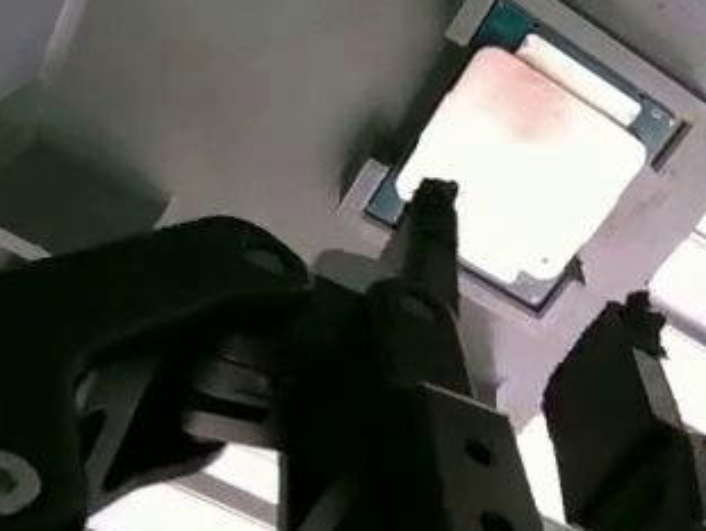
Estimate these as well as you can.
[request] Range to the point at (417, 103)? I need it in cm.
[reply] approx. 20.5 centimetres
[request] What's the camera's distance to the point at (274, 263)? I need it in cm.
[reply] approx. 11.4 centimetres
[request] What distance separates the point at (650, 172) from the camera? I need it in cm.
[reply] approx. 20.5 centimetres
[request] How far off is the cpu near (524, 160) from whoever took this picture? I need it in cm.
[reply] approx. 19.3 centimetres
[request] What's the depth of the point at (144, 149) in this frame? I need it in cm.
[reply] approx. 21.8 centimetres
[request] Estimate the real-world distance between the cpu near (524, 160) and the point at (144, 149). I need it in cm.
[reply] approx. 8.8 centimetres
